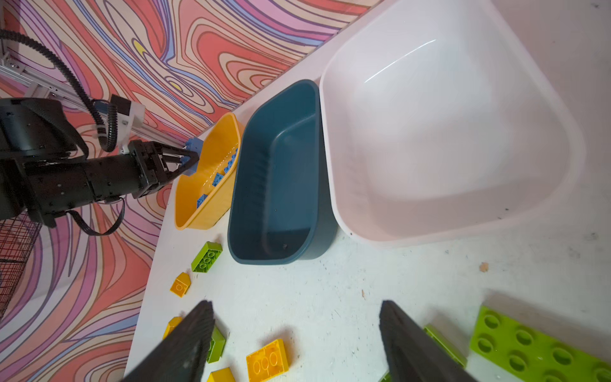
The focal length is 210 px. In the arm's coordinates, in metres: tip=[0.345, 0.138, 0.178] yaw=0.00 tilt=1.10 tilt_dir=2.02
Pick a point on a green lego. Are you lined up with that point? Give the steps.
Green lego: pixel (529, 353)
Spot straight below the gripper: (401, 308)
Gap right in the image ≈ 0.078 m
Gap up in the image ≈ -0.024 m
Image right, in the arm's axes = (cos(yaw), sin(yaw)) = (cos(0.00), sin(0.00)) = (1.000, 0.000)
Image up, in the arm's axes = (-sin(yaw), cos(yaw)) = (0.000, 1.000)
Move = gap right × image right + gap up × image up = 0.078 × (1.000, 0.000) + (-0.024) × (0.000, 1.000) = (0.078, -0.024) m
Target = tip + move = (0.345, 0.138) + (0.078, -0.024) = (0.423, 0.114) m
Distance to move = √(0.078² + (-0.024)²) = 0.082 m
Lined up (within 0.02 m)? 0.082 ≥ 0.02, so no
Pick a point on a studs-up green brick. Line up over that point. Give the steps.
Studs-up green brick: pixel (211, 251)
Spot straight below the gripper: (401, 308)
Gap right in the image ≈ -0.331 m
Gap up in the image ≈ 0.094 m
Image right, in the arm's axes = (cos(yaw), sin(yaw)) = (cos(0.00), sin(0.00)) = (1.000, 0.000)
Image up, in the arm's axes = (-sin(yaw), cos(yaw)) = (0.000, 1.000)
Move = gap right × image right + gap up × image up = -0.331 × (1.000, 0.000) + 0.094 × (0.000, 1.000) = (-0.331, 0.094) m
Target = tip + move = (0.345, 0.138) + (-0.331, 0.094) = (0.014, 0.232) m
Distance to move = √((-0.331)² + 0.094²) = 0.344 m
Lined up to begin with (within 0.02 m)? 0.344 ≥ 0.02, so no
